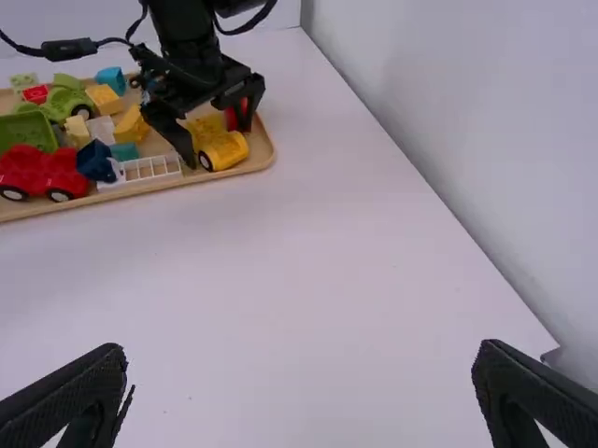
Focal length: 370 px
<question>Suppose the red block located at (232, 116) gets towed away from the red vehicle located at (43, 174). Which side of the red block located at (232, 116) is at the back, right or left?</question>
<answer>Left.</answer>
<question>If you covered the left half of this photo with your hand, would most of the red vehicle located at (43, 174) still be visible?</question>
<answer>No.</answer>
<question>Want the white rack located at (150, 170) closer to the image centre? Push it from which side, right or left?</question>
<answer>Left.</answer>
